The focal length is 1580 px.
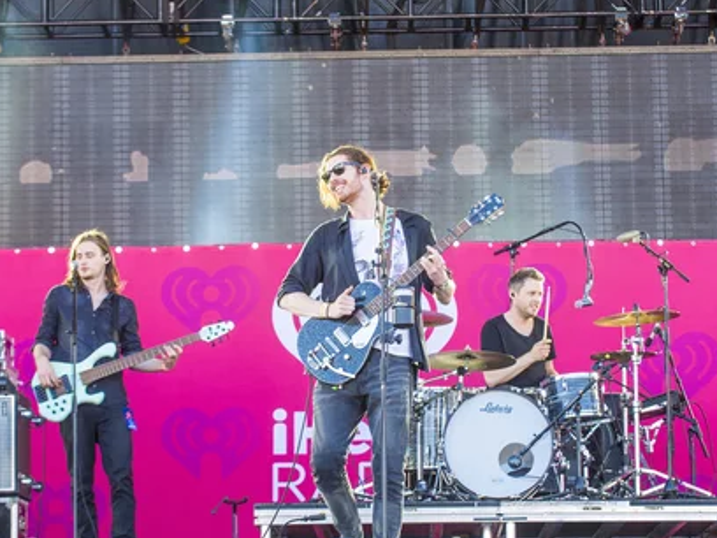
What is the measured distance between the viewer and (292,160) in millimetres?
11550

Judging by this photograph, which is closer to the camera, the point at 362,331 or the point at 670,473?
the point at 362,331

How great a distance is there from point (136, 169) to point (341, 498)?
5.70 m

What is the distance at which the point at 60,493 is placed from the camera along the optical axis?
944 centimetres

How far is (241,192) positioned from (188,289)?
179cm

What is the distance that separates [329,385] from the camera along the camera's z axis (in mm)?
6286

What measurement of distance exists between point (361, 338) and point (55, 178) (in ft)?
18.9

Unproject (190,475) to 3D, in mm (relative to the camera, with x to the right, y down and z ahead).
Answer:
(-1014, 1248, 9490)

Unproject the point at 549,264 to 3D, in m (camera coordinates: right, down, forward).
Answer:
(1.19, -0.03, 9.89)

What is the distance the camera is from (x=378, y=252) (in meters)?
6.30

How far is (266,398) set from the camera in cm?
962

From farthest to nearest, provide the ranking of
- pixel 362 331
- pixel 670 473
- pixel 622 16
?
pixel 622 16, pixel 670 473, pixel 362 331

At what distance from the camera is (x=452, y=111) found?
11.6 m

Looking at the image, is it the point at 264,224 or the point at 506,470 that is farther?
the point at 264,224

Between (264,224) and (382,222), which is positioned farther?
(264,224)

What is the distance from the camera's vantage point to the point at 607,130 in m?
11.5

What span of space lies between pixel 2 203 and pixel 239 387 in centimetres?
287

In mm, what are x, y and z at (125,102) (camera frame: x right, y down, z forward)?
(-1715, -1224, 11568)

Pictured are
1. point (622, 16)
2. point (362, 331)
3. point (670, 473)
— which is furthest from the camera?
point (622, 16)

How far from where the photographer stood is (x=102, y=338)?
334 inches

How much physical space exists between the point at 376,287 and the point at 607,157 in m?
5.49

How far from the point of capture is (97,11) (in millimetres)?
11776

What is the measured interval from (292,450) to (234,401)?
0.48m
